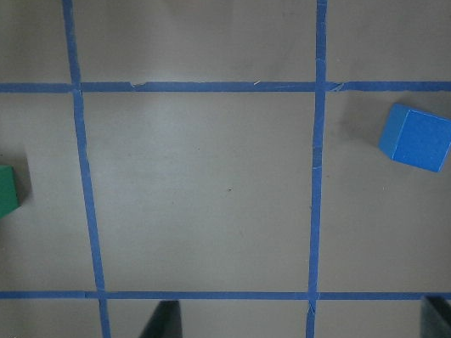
Q: Estimate how far the blue block sits to the left or right of the gripper tips. Measure in mm. Leave out the unit. Positive means right.
A: +121
Q: How far must the end effector move forward until its tips are level with the blue block? Measure in mm. Leave out the unit.
A: 204
